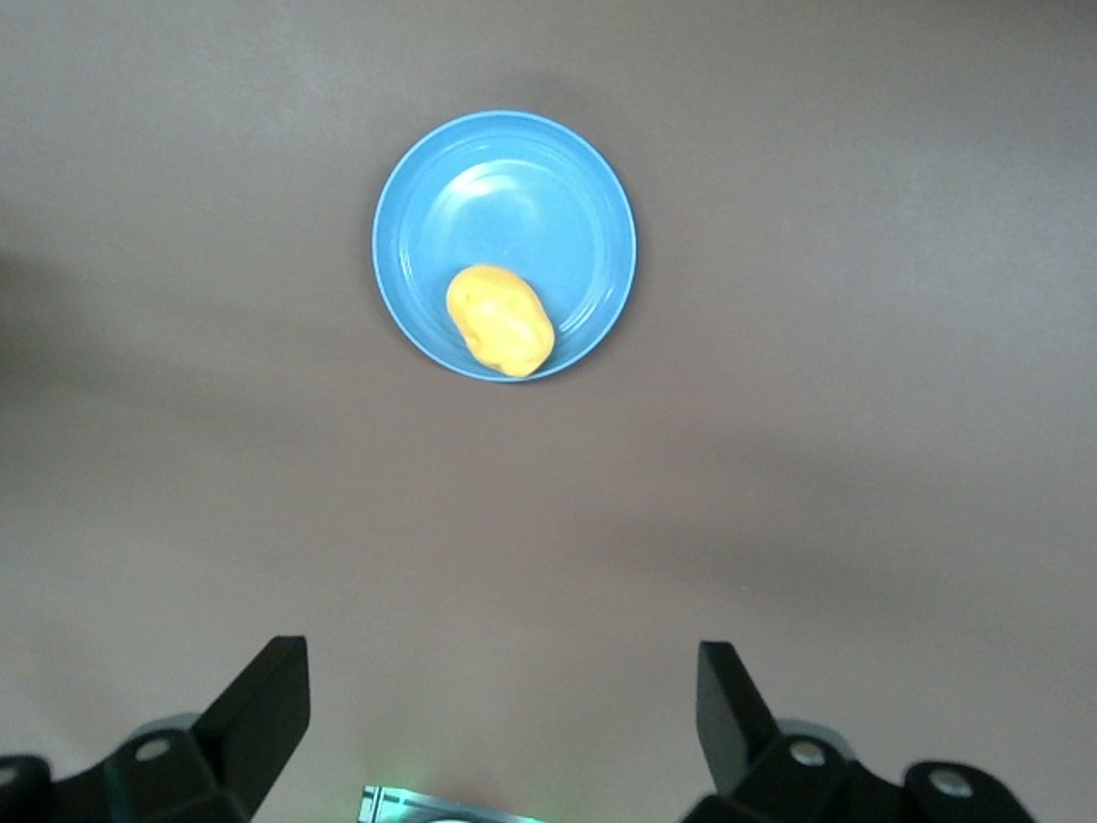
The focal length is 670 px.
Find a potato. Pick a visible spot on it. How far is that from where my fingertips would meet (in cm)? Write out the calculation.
Where the fingertips would meet: pixel (509, 655), depth ≈ 16.4 cm
Potato: pixel (501, 321), depth ≈ 48.5 cm
Forward = object depth − fingertip depth = 48.5 − 16.4 = 32.1 cm
Right of the fingertips ≈ -2.7 cm
Down from the fingertips ≈ -12.7 cm
Total distance = √(forward² + right² + down²) = √(32.1² + (-2.7)² + (-12.7)²) = 34.6 cm
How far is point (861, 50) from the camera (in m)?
0.481
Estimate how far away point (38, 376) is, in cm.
55.5
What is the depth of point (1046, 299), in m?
0.521
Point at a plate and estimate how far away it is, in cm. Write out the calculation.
Position in the image: (515, 179)
Edge pixels: (371, 246), (636, 246)
Apparent size = 636 − 371 = 265 px
Physical size ≈ 20.2 cm
Distance = focal length × physical size / apparent size = 670 × 20.2 / 265 = 51.1 cm
